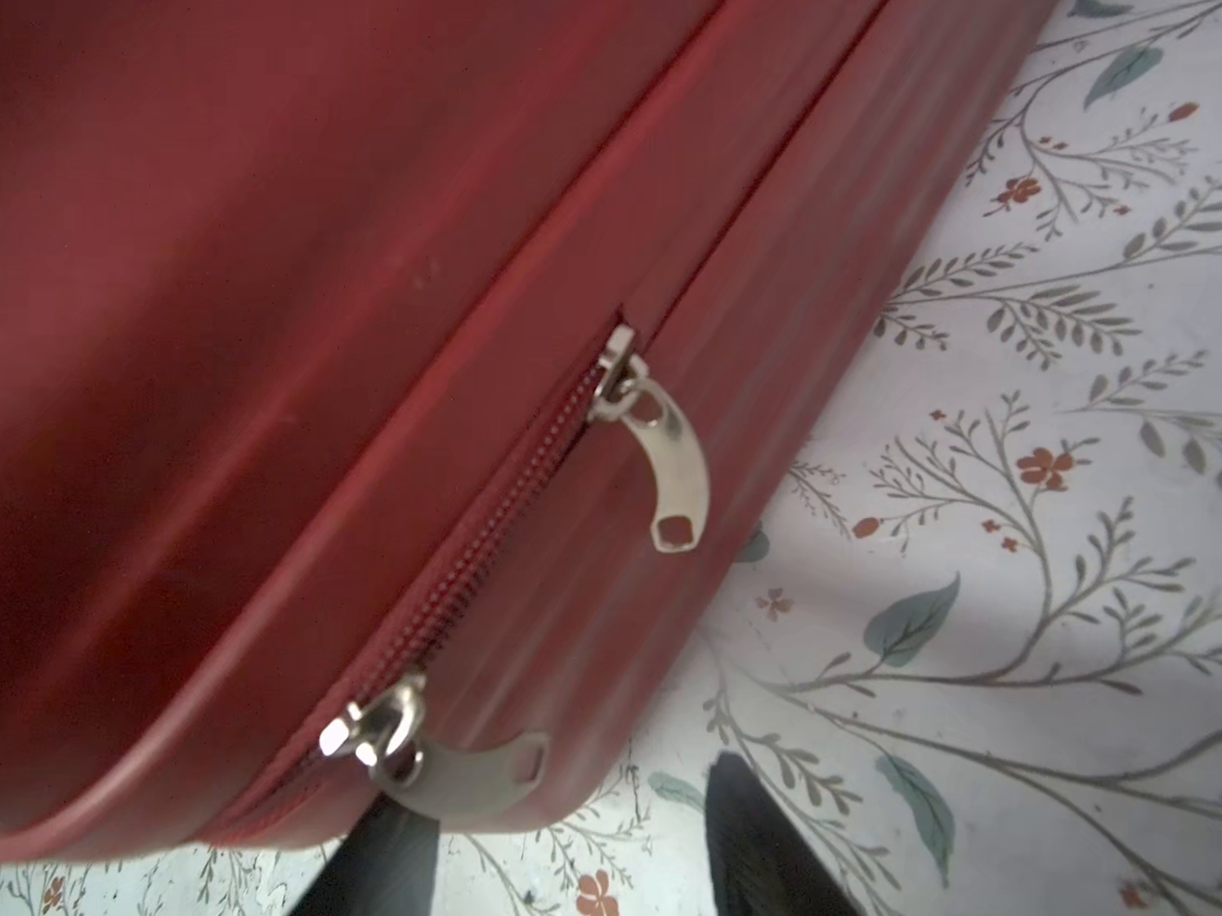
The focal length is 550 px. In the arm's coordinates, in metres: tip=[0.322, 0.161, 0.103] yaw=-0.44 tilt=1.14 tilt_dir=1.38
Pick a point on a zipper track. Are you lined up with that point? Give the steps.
Zipper track: pixel (473, 564)
Where the gripper would land if lowered straight down: (721, 835)
Error right in the picture ~ 0.003 m
Error up in the picture ~ 0.022 m
Picture right, in the arm's axes = (cos(yaw), sin(yaw)) = (cos(-0.44), sin(-0.44)) = (0.905, -0.426)
Picture up, in the arm's axes = (-sin(yaw), cos(yaw)) = (0.426, 0.905)
Move = error right * picture right + error up * picture up = 0.003 * (0.905, -0.426) + 0.022 * (0.426, 0.905) = (0.012, 0.019) m
Goal = tip + move = (0.322, 0.161) + (0.012, 0.019) = (0.334, 0.180) m
Length of the move = sqrt(0.012**2 + 0.019**2) = 0.022 m
Lined up (within 0.02 m)? 0.022 >= 0.02, so no
